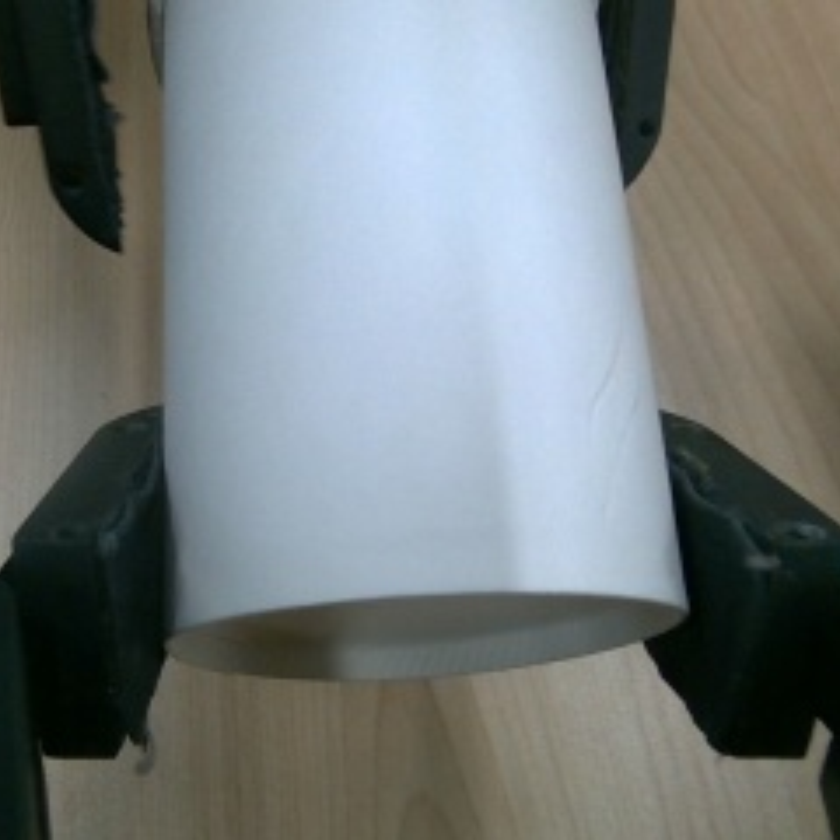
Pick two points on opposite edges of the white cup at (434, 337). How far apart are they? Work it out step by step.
True size: about 4.9 cm
Edge pixels: (165, 340), (644, 336)
Size in the image = sqrt((644 - 165)^2 + (340 - 336)^2) = 479 px
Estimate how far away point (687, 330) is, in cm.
18.8
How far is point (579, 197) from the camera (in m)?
0.076
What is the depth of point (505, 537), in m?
0.064
